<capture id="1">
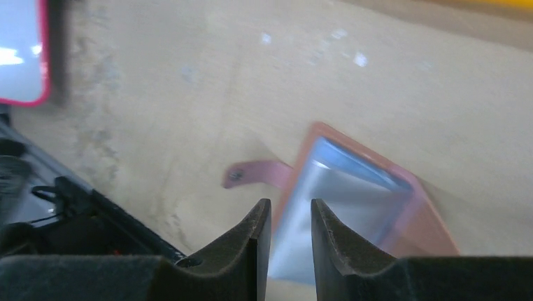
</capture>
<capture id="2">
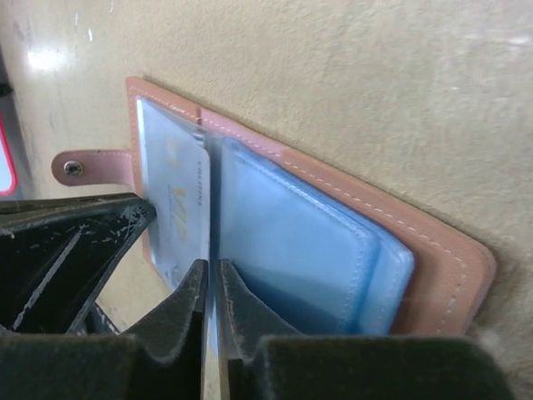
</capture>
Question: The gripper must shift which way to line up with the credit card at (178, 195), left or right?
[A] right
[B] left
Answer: [B]

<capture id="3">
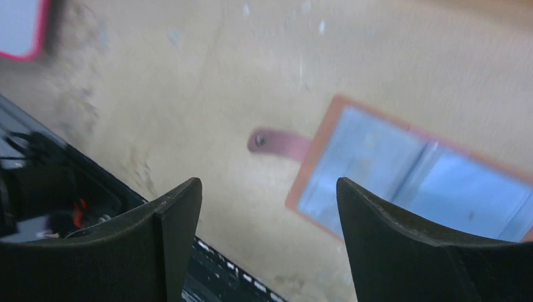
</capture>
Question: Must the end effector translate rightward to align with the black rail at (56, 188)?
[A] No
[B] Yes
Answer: [A]

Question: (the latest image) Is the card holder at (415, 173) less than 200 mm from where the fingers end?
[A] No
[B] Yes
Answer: [B]

